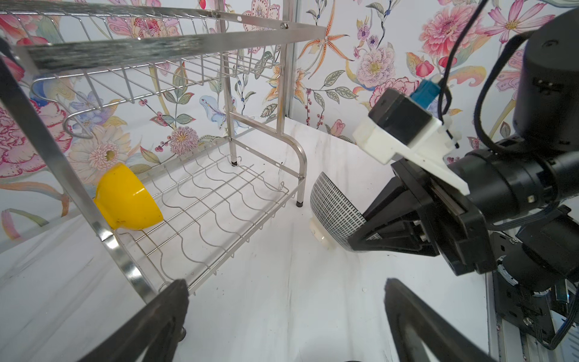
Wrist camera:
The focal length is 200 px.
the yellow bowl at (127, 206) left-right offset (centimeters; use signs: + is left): +22.7
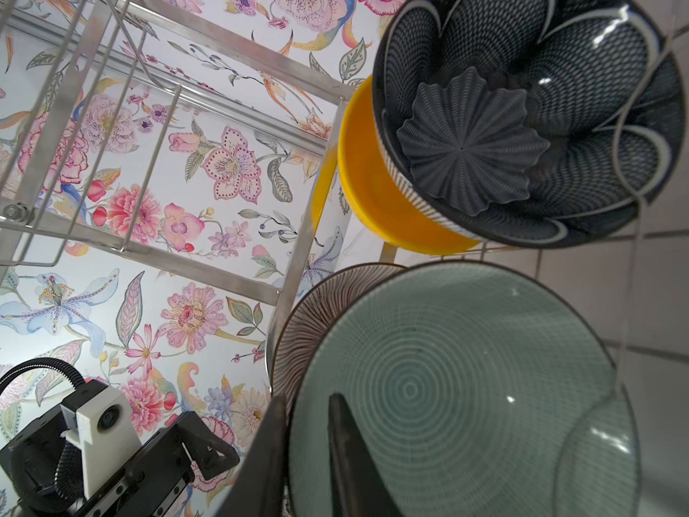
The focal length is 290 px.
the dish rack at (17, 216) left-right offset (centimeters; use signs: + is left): +17.4
